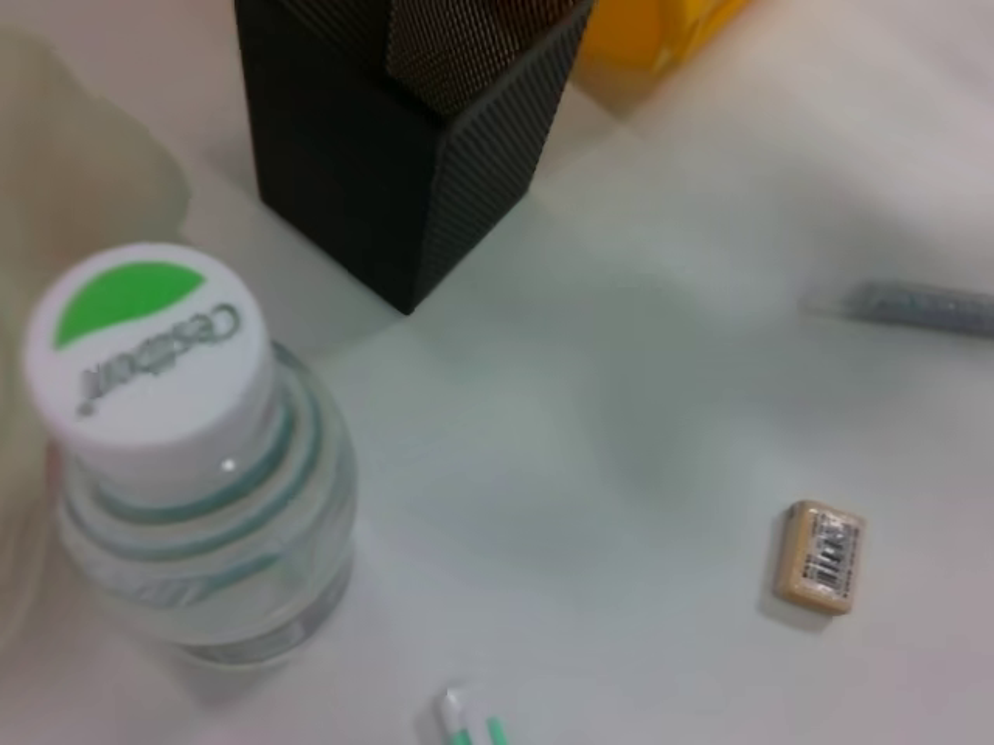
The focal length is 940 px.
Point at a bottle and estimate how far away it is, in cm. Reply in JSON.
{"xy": [205, 480], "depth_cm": 14.6}
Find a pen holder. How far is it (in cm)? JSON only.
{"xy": [401, 115], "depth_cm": 23.9}
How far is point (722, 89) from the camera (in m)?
0.395
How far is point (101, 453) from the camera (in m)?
0.128
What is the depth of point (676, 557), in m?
0.315
